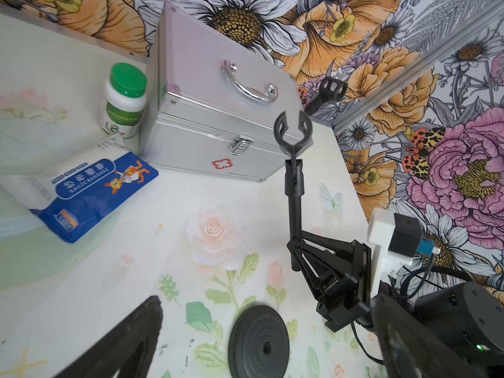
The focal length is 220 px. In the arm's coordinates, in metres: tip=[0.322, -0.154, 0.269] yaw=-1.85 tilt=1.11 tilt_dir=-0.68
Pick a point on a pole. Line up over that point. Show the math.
Pole: at (293, 206)
Going straight down, the gripper lands at: (144, 311)
Gap right in the image ~ 0.119 m
Gap up in the image ~ 0.113 m
Image right, in the arm's axes = (cos(yaw), sin(yaw)) = (cos(-1.85), sin(-1.85)) = (-0.276, -0.961)
Image up, in the arm's axes = (-sin(yaw), cos(yaw)) = (0.961, -0.276)
Move = gap right * image right + gap up * image up = 0.119 * (-0.276, -0.961) + 0.113 * (0.961, -0.276) = (0.076, -0.146) m
Goal = tip + move = (0.322, -0.154) + (0.076, -0.146) = (0.398, -0.300) m
Distance to move = sqrt(0.076**2 + (-0.146)**2) = 0.165 m
Lined up before the move (within 0.02 m)? 0.165 >= 0.02, so no
